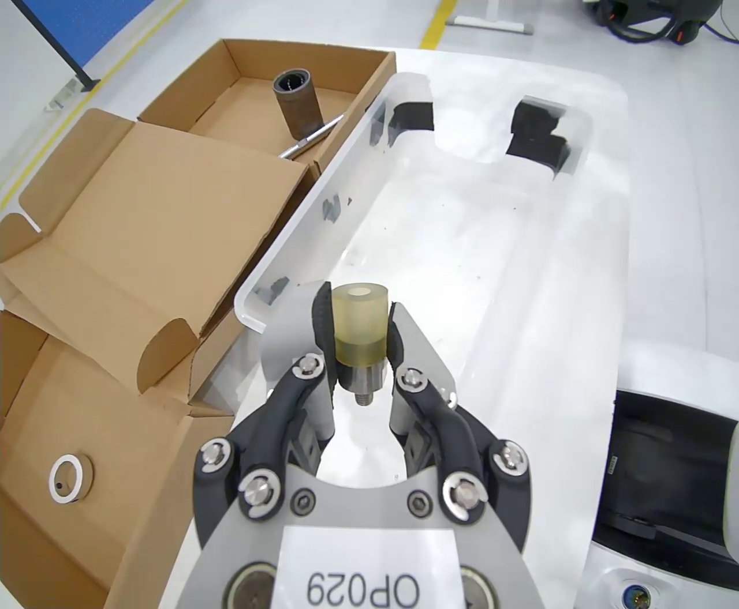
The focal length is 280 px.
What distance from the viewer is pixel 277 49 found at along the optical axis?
0.418m

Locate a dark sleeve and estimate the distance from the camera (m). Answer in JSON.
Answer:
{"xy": [297, 101], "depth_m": 0.350}

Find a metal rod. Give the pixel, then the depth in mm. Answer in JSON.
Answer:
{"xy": [313, 136], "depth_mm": 385}

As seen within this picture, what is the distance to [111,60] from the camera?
6.591 feet

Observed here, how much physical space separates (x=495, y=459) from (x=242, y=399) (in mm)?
263

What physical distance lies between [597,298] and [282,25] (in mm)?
2664

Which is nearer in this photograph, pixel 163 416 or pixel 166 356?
pixel 166 356

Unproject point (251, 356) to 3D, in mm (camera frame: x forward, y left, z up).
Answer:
(293, 113, -49)

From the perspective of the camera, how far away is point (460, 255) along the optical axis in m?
0.301

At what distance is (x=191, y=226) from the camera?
29.7cm

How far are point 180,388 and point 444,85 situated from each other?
20.65 inches

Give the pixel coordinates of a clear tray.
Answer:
[462,243]

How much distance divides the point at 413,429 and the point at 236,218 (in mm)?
285

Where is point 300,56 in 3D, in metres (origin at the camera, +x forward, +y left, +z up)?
(0.415, 0.091, 0.397)

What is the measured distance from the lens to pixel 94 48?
192.0 cm

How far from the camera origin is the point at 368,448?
0.247m

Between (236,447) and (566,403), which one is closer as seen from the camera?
(236,447)

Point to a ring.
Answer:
(71, 478)

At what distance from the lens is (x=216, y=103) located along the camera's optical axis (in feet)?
1.548

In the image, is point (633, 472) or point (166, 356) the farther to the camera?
point (633, 472)

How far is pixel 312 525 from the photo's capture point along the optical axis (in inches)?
2.08
